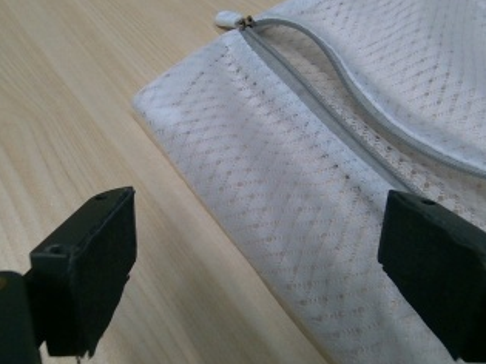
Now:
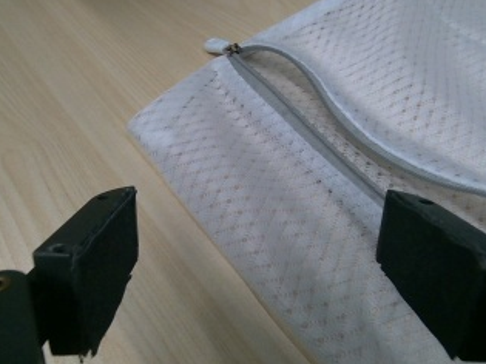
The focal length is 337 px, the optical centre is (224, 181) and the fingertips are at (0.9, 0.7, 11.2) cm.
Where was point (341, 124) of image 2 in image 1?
[361, 105]
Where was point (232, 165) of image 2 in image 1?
[243, 146]
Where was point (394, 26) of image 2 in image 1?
[419, 3]
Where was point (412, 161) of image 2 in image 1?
[437, 147]
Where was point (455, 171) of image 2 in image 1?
[484, 159]
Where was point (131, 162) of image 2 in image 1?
[135, 140]
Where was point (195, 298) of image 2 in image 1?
[201, 285]
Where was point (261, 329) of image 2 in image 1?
[272, 320]
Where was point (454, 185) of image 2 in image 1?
[483, 174]
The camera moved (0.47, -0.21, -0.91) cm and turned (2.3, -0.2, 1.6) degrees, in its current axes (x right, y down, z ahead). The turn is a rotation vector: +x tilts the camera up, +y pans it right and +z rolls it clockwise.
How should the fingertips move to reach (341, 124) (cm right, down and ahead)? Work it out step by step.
Match in image 1: (361, 105)
Lens distortion: small
Without the rotation = (361, 105) rotated by (-2.3, 0.2, -1.6) degrees = (359, 115)
Disparity in x = 359 - 341 = 18 px
Pixels from centre = 359 - 224 = 135 px
Depth = (focal length × move right - pixels from centre × move ahead) / disparity = (337 × 0.47 - 135 × (-0.91)) / 18 = (158.39 - (-122.85)) / 18 = 281.24 / 18 = 15.6 cm
Right of the camera = (x - centre x) × depth / focal length = (341 - 224) × 15.6 / 337 = 5.4 cm
Down from the camera = (y - centre y) × depth / focal length = (124 - 181) × 15.6 / 337 = -2.6 cm
From the fingertips = (right, down, depth) - fingertips = (5.4, -2.6, 15.6) - (0.9, 0.7, 11.2) = (4.5, -3.3, 4.4) cm
Between the fingers? no
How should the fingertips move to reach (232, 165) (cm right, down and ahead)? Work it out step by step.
Match in image 1: (243, 146)
Lens distortion: small
Without the rotation = (243, 146) rotated by (-2.3, 0.2, -1.6) degrees = (243, 159)
Disparity in x = 243 - 232 = 11 px
Pixels from centre = 243 - 224 = 19 px
Depth = (focal length × move right - pixels from centre × move ahead) / disparity = (337 × 0.47 - 19 × (-0.91)) / 11 = (158.39 - (-17.29)) / 11 = 175.68 / 11 = 16.0 cm
Right of the camera = (x - centre x) × depth / focal length = (232 - 224) × 16.0 / 337 = 0.4 cm
Down from the camera = (y - centre y) × depth / focal length = (165 - 181) × 16.0 / 337 = -0.8 cm
From the fingertips = (right, down, depth) - fingertips = (0.4, -0.8, 16.0) - (0.9, 0.7, 11.2) = (-0.5, -1.5, 4.8) cm
Between the fingers? no
